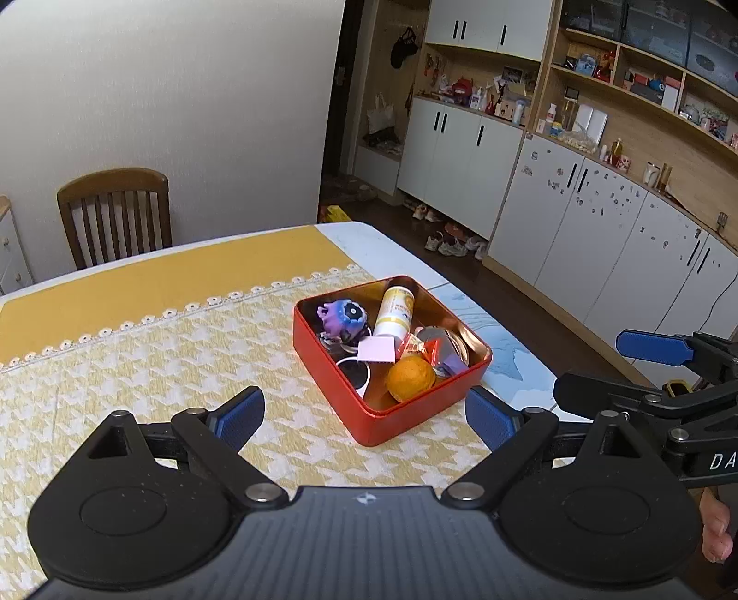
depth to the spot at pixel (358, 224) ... 738 mm.
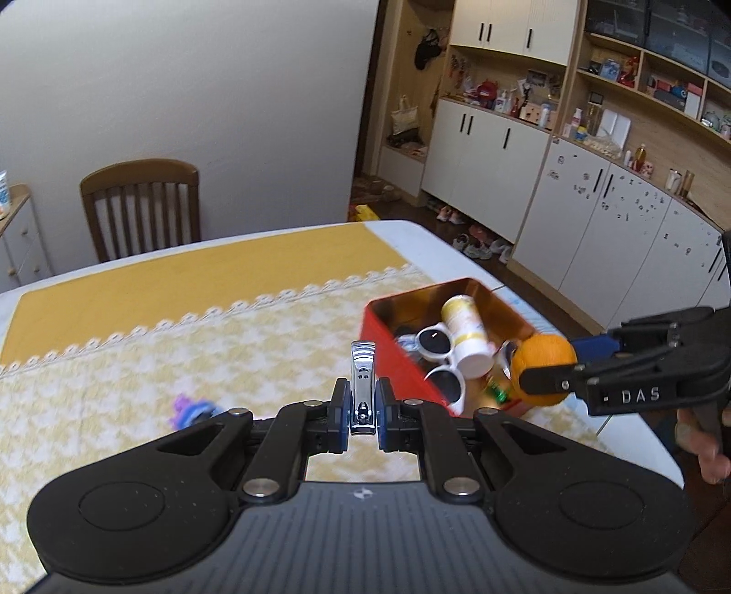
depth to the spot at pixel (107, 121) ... 719 mm.
